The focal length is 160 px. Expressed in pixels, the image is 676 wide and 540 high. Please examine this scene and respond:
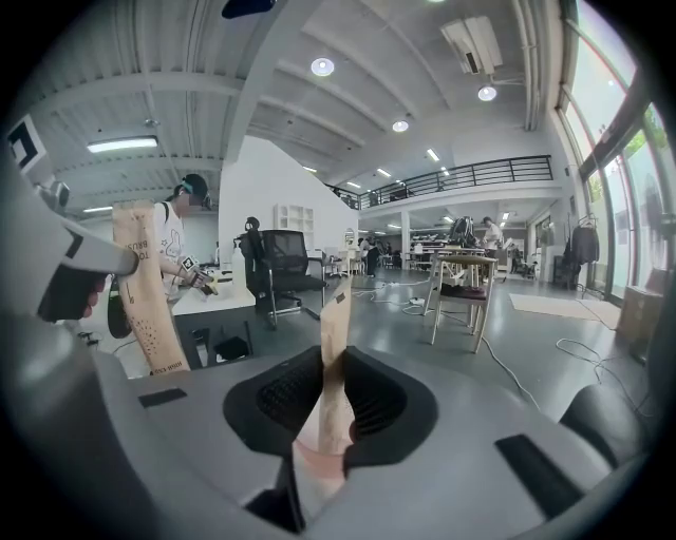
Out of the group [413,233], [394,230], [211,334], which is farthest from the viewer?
[394,230]

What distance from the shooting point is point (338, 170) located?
751.3cm

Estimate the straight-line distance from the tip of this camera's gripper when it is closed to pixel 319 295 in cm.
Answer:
255.2

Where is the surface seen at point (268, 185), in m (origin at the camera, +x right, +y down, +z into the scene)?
(-1.622, -1.983, 3.388)

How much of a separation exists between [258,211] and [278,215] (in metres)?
0.47

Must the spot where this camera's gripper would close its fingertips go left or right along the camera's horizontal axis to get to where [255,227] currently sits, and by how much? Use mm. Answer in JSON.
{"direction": "left", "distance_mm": 955}

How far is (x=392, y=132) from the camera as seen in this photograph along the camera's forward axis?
203.60 inches

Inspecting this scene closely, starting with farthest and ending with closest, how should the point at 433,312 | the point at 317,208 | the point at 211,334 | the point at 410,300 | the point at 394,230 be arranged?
the point at 394,230
the point at 317,208
the point at 410,300
the point at 433,312
the point at 211,334

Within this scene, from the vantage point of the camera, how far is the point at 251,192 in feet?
10.30

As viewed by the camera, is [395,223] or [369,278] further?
[395,223]

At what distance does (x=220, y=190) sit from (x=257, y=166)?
148.2 centimetres

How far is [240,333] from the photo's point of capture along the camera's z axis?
41.12 inches

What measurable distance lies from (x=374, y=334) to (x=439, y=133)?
23.251 feet

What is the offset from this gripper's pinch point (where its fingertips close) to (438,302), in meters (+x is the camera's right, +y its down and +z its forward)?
(0.776, 0.205, 0.967)

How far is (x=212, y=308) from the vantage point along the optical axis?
637mm

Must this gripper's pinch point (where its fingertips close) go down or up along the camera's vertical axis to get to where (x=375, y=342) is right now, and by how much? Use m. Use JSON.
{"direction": "down", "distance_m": 0.534}

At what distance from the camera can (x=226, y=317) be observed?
0.67 metres

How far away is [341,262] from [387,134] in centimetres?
585.5

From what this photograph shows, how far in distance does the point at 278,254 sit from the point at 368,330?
4.001 feet

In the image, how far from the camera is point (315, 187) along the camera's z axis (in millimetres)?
4183

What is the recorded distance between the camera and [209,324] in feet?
2.02

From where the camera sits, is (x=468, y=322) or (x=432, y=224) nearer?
(x=468, y=322)

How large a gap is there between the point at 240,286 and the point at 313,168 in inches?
344.05

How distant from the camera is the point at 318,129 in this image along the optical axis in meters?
5.17

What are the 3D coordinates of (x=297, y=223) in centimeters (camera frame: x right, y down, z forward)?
(-98.8, -112.7, 384.0)

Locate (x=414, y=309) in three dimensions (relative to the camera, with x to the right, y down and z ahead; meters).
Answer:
(0.954, 0.511, 1.819)
